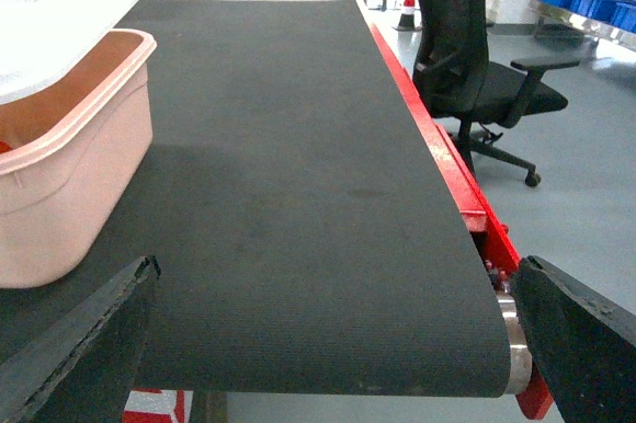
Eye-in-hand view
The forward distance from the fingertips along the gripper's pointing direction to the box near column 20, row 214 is 18 centimetres.
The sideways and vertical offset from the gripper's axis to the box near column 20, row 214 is 21 centimetres left and 12 centimetres down.
